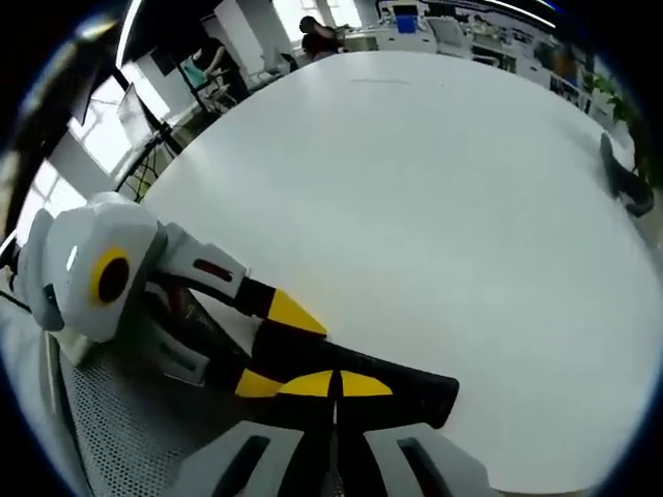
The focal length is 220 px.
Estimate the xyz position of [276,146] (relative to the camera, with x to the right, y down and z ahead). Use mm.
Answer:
(-94, -198, 313)

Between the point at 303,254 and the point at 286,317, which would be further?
the point at 303,254

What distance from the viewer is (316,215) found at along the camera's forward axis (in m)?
0.216

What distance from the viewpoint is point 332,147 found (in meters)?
0.267

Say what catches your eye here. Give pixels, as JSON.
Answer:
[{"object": "remote", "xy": [404, 393]}]

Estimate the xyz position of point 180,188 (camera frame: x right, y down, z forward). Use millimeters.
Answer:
(-331, -169, 370)

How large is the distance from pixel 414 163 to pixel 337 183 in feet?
0.306

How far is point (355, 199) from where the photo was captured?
0.212 metres

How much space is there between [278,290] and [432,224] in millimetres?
141

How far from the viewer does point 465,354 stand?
12.6cm

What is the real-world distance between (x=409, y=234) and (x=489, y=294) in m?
0.085

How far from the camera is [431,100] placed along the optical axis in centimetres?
28.2

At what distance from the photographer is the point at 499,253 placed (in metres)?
0.148

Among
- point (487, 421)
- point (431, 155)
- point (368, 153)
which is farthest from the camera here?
point (368, 153)

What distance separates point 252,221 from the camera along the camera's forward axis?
240 millimetres

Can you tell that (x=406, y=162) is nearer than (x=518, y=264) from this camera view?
No

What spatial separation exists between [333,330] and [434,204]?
5.78 inches

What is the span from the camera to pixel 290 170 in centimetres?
26.6
